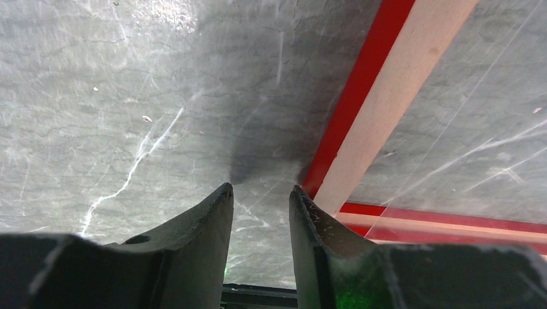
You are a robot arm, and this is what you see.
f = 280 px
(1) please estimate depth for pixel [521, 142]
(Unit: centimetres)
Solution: 13.3 centimetres
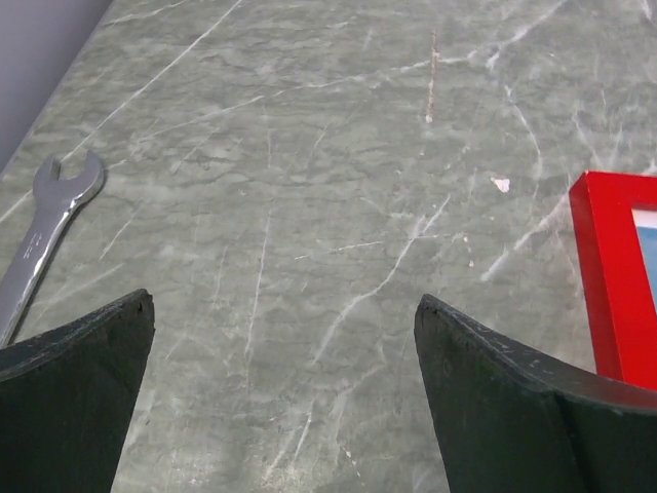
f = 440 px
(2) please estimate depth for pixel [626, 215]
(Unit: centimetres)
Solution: 24.4 centimetres
